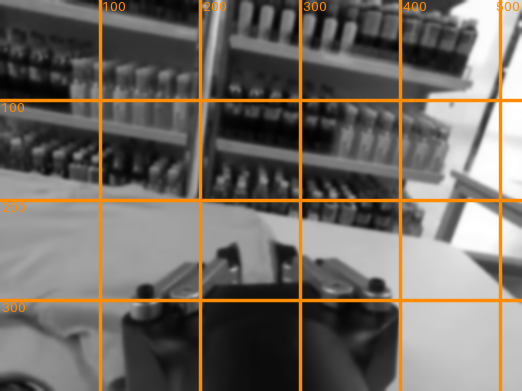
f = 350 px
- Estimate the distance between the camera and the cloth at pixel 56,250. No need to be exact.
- about 0.35 m
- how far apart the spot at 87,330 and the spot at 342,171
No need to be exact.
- about 1.41 m
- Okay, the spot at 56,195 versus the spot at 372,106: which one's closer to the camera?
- the spot at 56,195
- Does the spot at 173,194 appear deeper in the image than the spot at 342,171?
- no
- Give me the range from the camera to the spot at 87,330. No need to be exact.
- about 0.26 m
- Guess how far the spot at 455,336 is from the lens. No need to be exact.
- about 0.33 m
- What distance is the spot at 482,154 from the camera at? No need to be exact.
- about 1.96 m
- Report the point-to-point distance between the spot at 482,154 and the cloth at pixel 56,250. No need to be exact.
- about 2.19 m
